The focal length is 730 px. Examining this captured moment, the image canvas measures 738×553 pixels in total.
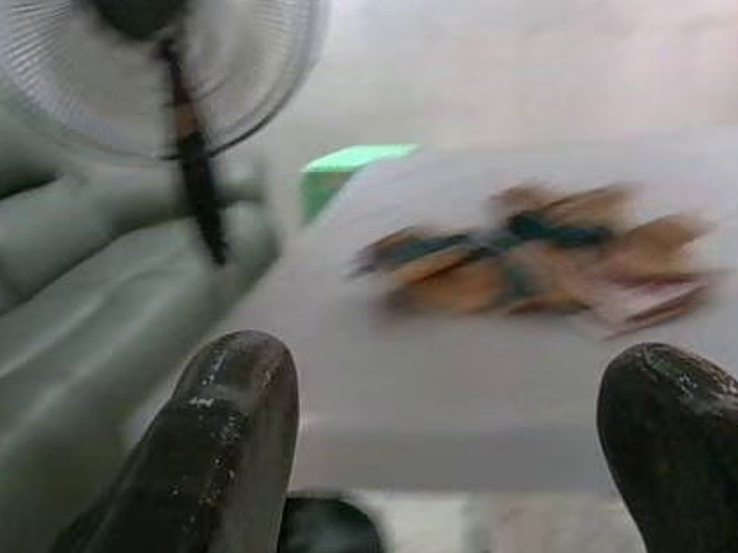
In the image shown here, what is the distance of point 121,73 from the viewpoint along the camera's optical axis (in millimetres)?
927

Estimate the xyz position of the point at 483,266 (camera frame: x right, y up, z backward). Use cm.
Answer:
(8.5, 0.6, -53.3)

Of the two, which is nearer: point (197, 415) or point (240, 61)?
point (197, 415)

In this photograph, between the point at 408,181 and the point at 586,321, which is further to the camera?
the point at 408,181

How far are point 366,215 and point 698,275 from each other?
1.291ft

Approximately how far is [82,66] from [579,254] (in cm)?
66.1

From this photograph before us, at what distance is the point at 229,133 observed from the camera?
1.004 meters

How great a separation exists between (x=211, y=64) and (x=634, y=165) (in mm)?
558

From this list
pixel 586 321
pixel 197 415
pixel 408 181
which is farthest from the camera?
pixel 408 181

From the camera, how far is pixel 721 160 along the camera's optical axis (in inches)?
34.03

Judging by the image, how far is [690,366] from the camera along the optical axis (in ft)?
0.283

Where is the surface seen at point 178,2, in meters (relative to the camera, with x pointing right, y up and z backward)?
(-0.236, 0.340, -0.924)

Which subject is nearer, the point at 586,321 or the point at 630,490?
the point at 630,490

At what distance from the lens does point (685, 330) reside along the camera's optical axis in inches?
16.93

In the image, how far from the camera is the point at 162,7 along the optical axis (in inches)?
34.62

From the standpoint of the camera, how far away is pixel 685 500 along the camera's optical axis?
75mm

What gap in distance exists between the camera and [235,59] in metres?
0.967

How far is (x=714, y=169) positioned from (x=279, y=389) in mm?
874

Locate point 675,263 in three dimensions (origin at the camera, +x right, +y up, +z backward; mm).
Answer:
(225, 9, -520)

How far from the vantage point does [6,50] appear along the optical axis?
0.882 metres

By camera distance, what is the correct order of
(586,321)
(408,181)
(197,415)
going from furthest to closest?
(408,181) > (586,321) > (197,415)

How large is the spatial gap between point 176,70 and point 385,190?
1.128 ft
